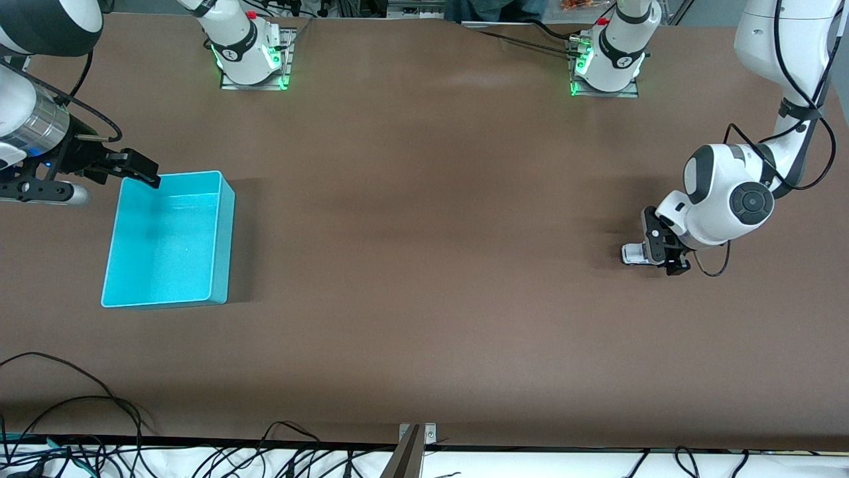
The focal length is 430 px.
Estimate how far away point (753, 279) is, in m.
1.075
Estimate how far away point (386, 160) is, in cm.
117.9
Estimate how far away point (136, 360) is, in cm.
101.3
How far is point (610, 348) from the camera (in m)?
1.017
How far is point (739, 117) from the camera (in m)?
1.220
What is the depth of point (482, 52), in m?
1.261
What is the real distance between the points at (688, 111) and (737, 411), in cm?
79.2
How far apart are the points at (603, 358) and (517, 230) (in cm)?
36.5
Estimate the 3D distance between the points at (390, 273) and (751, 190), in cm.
73.9
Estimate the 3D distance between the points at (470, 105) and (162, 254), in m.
0.902
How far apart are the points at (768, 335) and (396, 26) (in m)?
1.286
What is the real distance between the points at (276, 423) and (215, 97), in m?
0.907
